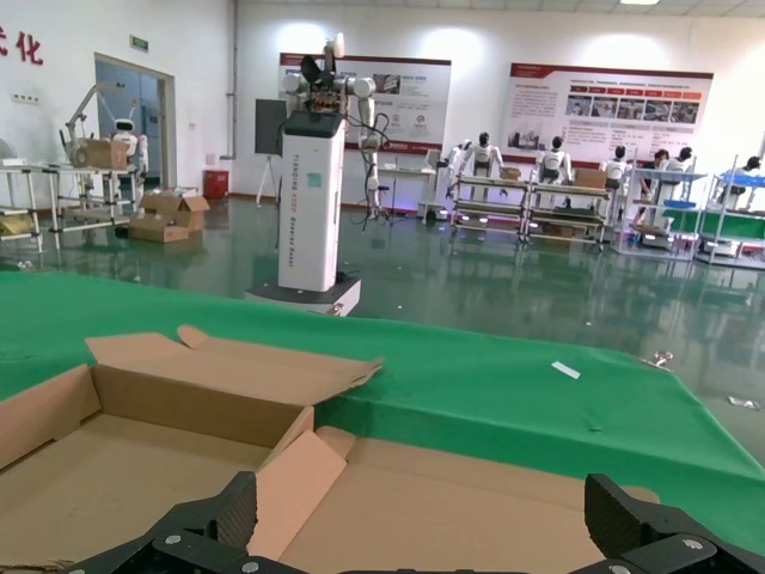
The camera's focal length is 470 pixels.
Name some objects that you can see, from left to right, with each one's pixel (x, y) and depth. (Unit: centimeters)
metal workbench: [83, 211], 466.5 cm
open cardboard box: [91, 458], 40.8 cm
green exit sign: [139, 43], 525.7 cm
open cardboard box: [158, 227], 473.8 cm
red box: [215, 183], 653.1 cm
white humanoid robot: [322, 103], 250.2 cm
wall poster board: [412, 93], 617.7 cm
white humanoid robot: [454, 157], 607.6 cm
metal workbench: [475, 215], 620.6 cm
white humanoid robot: [485, 156], 602.7 cm
white humanoid robot: [554, 165], 599.5 cm
metal workbench: [594, 221], 587.9 cm
wall poster board: [595, 111], 595.1 cm
white humanoid robot: [616, 169], 583.8 cm
metal workbench: [648, 239], 583.5 cm
white humanoid robot: [684, 162], 581.9 cm
metal workbench: [708, 252], 554.6 cm
white humanoid robot: [740, 196], 506.8 cm

